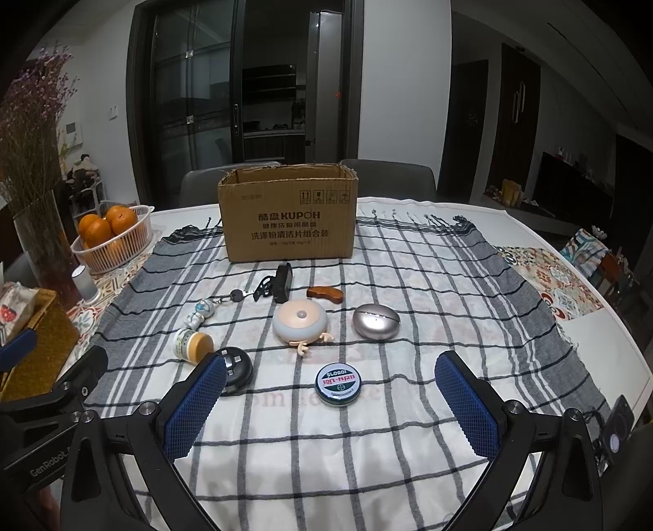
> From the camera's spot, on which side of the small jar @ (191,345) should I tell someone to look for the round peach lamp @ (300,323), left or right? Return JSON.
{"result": "right"}
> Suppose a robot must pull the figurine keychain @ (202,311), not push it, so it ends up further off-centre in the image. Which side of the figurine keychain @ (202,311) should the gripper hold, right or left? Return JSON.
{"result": "left"}
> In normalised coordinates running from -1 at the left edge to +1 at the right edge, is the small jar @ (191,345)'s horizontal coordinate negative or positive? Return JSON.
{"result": "negative"}
